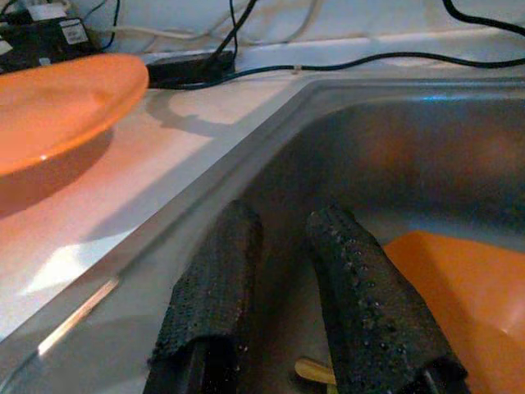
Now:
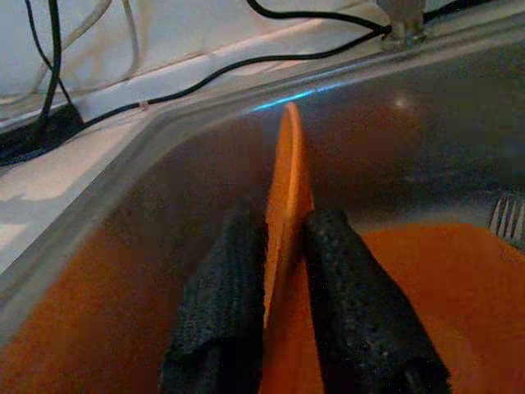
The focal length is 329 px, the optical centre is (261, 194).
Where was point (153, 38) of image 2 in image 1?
[325, 11]
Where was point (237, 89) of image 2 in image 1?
[391, 77]
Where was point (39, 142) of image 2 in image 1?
[200, 78]
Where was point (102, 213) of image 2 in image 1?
[275, 148]
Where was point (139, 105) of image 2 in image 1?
[293, 68]
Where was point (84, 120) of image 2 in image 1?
[238, 69]
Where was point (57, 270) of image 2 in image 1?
[247, 180]
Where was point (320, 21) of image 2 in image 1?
[497, 31]
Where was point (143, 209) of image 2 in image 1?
[298, 156]
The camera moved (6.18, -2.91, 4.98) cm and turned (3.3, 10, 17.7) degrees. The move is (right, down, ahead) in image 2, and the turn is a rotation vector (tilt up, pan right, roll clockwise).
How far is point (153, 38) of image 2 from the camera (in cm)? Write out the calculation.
Same point in image 1: (325, 11)
Lens distortion: small
With the camera's turn undone = (325, 11) rotated by (-3.3, -10, -17.7) degrees = (213, 34)
Parallax in x = 213 - 153 = 60 px
Pixels from centre = 213 - 261 = -48 px
Depth = (focal length * move right - pixels from centre * move ahead) / parallax = (329 * 6.18 - (-48) * 4.98) / 60 = (2033.22 - (-239.04)) / 60 = 2272.26 / 60 = 37.9 cm
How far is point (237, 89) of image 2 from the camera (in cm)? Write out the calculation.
Same point in image 1: (391, 77)
Lens distortion: small
With the camera's turn undone = (391, 77) rotated by (-3.3, -10, -17.7) degrees = (292, 79)
Parallax in x = 292 - 237 = 55 px
Pixels from centre = 292 - 261 = 31 px
Depth = (focal length * move right - pixels from centre * move ahead) / parallax = (329 * 6.18 - 31 * 4.98) / 55 = (2033.22 - 154.38) / 55 = 1878.84 / 55 = 34.2 cm
